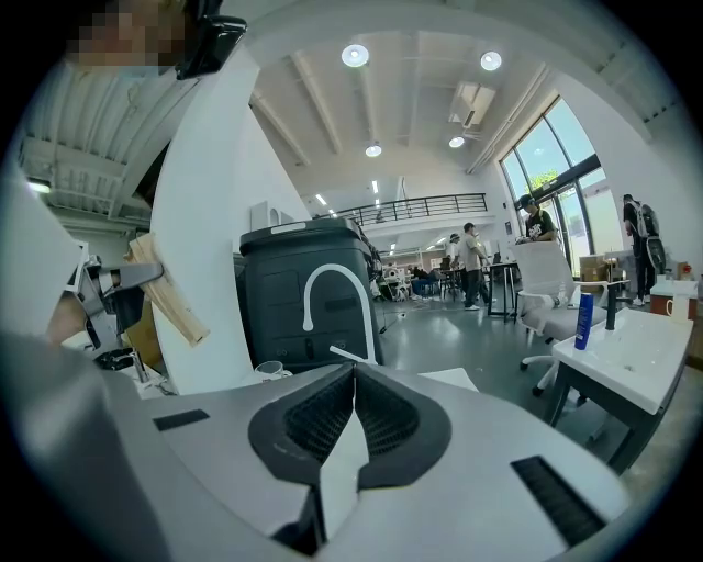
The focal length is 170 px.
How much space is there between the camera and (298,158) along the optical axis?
4.939 metres

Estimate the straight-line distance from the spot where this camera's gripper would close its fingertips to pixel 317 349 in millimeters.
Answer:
562

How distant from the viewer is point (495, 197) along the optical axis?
167.95 inches

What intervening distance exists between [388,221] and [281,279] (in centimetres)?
546.1

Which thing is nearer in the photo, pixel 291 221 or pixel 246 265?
pixel 246 265

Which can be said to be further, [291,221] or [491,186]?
[491,186]

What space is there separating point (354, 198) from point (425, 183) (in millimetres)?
2608

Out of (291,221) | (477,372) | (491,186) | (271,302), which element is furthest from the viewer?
(491,186)

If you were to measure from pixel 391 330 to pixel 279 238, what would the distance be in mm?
2170

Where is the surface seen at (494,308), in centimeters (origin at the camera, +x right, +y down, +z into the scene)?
(212.1, 40.1, 206.9)

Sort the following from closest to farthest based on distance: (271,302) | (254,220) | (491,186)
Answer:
(271,302) < (254,220) < (491,186)

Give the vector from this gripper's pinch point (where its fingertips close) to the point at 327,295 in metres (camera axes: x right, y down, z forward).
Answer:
(-0.096, -0.004, 0.507)

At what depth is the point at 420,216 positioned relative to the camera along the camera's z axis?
5.241m

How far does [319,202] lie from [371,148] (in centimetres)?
263.7

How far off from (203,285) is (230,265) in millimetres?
134

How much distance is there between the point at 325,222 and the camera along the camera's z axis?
1.835ft

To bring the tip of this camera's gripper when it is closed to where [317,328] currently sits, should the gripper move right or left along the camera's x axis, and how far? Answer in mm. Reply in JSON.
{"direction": "left", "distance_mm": 135}

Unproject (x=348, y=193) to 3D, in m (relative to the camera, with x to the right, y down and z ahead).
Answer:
(-0.242, -3.223, 5.562)

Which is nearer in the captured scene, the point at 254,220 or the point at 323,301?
the point at 323,301

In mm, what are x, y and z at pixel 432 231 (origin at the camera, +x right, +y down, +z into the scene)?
(2652, -1788, 5289)

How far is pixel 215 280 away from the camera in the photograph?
1.547 feet

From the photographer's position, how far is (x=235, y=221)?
1.487 m

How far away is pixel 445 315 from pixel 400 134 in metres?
5.731

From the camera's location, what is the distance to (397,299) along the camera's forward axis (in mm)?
4424

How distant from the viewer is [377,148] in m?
4.268

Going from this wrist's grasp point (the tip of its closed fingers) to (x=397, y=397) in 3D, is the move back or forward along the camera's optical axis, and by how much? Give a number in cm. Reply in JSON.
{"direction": "back", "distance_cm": 4.2}

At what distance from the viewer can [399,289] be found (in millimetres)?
4356
